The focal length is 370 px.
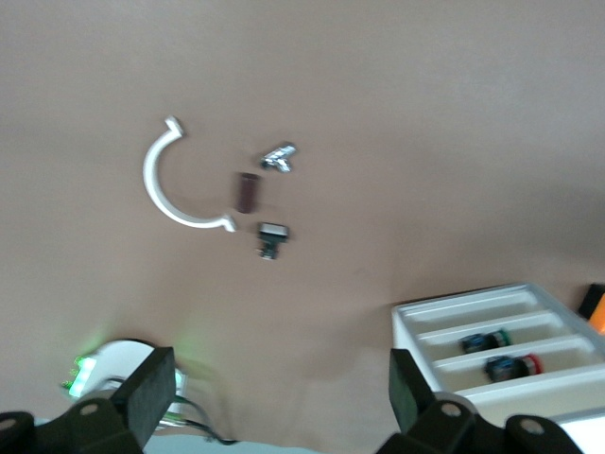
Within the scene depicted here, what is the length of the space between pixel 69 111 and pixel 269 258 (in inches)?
15.24

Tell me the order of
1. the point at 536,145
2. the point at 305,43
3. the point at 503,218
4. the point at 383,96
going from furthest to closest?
the point at 503,218, the point at 536,145, the point at 383,96, the point at 305,43

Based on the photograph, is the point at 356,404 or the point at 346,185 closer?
the point at 346,185

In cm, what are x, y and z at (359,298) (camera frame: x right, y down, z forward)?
(10.6, 13.1, 71.5)

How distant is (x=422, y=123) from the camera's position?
23.00 inches

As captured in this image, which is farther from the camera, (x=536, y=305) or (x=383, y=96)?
(x=536, y=305)

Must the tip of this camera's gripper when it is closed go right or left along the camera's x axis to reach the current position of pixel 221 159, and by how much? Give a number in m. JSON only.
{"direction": "left", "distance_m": 0.124}

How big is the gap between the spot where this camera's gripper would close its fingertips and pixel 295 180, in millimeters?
467

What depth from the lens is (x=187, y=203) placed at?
0.613 meters

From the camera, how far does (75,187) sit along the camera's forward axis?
1.932ft

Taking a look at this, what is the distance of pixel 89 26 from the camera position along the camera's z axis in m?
0.499

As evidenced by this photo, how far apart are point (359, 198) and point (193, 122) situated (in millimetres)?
295

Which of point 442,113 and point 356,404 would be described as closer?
point 442,113

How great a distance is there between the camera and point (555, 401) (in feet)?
1.687

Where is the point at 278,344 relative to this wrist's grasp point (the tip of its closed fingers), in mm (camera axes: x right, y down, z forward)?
(-45, 170, 583)

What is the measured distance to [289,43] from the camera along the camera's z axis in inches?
20.66

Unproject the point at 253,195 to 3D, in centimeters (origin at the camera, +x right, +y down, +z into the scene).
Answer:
(-8.4, -5.8, 59.4)

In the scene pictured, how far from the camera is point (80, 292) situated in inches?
26.28

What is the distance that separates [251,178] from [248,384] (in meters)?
0.464

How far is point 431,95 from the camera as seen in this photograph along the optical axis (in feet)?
1.861

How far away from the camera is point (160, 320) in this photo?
0.703 metres

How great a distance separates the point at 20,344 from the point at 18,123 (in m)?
0.432

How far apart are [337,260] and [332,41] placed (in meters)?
0.362

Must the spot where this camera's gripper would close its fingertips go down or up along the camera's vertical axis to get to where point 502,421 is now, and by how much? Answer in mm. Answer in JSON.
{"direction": "down", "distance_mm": 202}

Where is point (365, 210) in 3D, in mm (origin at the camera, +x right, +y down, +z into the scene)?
(104, -36, 640)

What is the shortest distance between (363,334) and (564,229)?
1.421 feet

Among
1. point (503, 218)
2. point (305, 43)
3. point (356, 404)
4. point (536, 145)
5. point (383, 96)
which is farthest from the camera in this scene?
point (356, 404)
